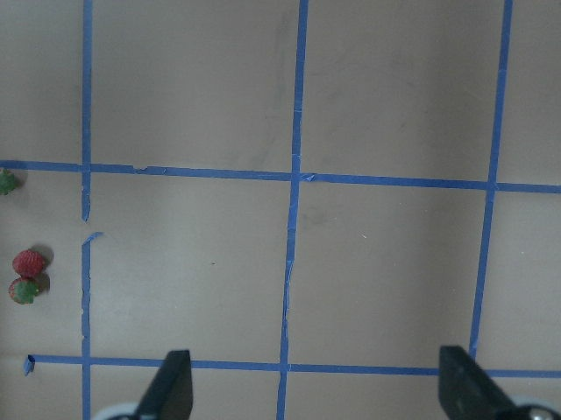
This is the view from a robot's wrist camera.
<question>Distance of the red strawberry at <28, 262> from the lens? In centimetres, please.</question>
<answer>approximately 46.3 cm</answer>
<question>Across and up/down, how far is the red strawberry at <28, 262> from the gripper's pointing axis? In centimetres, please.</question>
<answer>30.5 cm left, 3.3 cm down</answer>
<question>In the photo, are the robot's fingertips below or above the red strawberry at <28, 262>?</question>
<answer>below</answer>
